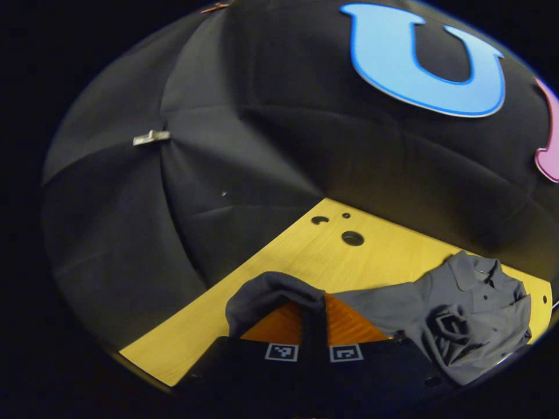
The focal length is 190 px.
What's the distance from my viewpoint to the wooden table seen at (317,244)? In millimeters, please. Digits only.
381
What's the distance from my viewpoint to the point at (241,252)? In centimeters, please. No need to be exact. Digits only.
62
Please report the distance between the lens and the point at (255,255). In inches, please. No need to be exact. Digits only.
14
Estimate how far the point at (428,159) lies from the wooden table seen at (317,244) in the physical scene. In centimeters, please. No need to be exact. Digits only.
30
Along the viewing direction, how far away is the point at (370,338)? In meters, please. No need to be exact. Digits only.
0.07
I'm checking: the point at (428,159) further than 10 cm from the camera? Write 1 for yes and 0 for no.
1
